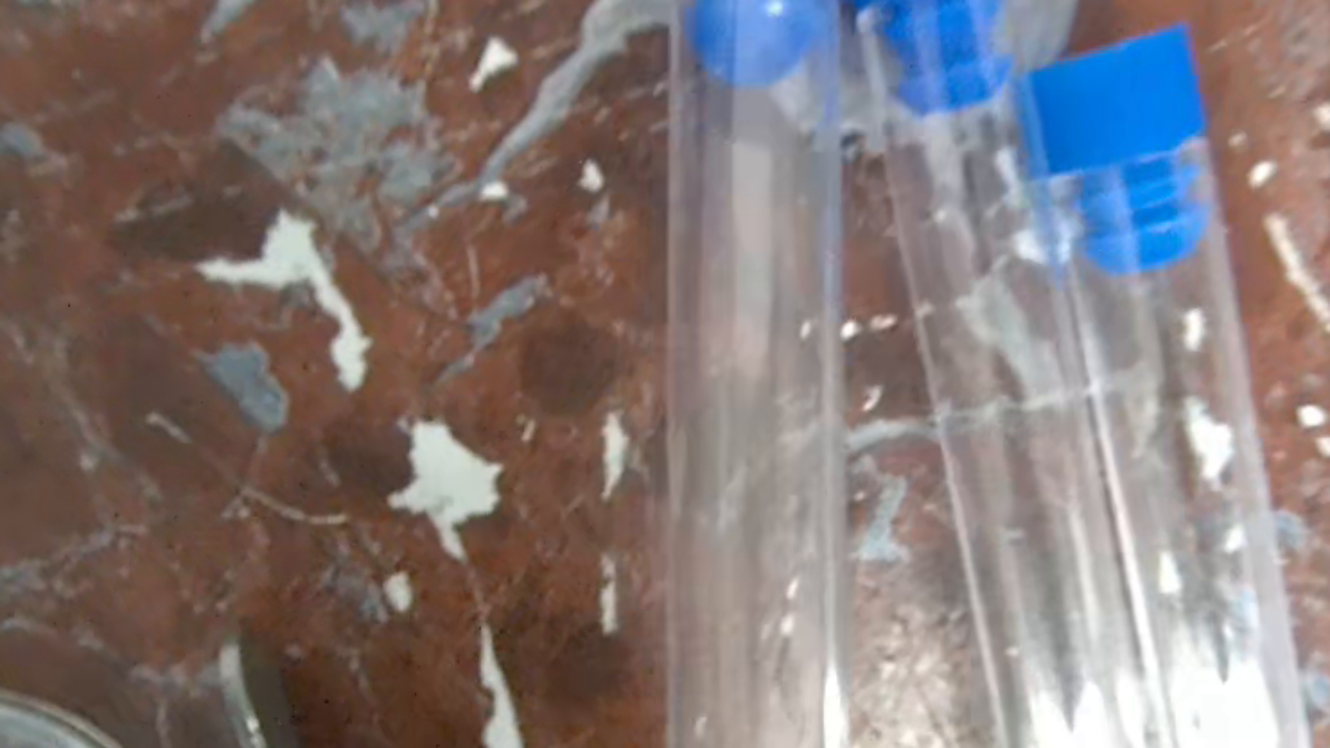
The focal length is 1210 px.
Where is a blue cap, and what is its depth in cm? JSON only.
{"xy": [1120, 115], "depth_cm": 11.7}
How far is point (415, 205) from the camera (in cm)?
11.6
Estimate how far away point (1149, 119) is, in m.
0.117
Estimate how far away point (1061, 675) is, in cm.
13.3
